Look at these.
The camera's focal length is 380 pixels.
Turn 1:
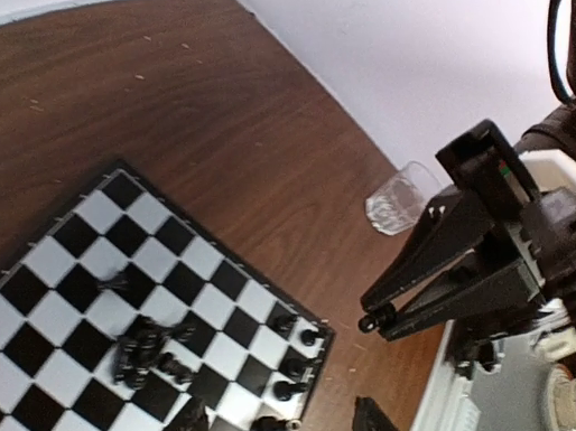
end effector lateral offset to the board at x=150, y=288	left 4.2 in
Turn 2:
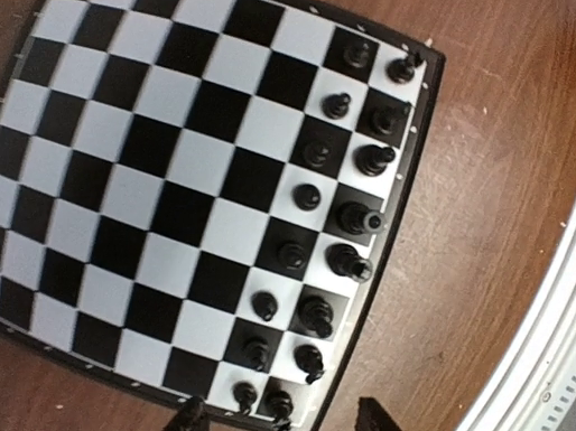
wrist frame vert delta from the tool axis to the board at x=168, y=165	up 1.2 in
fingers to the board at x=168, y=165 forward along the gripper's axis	5.5 in
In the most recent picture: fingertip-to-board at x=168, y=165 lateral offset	left 2.6 in
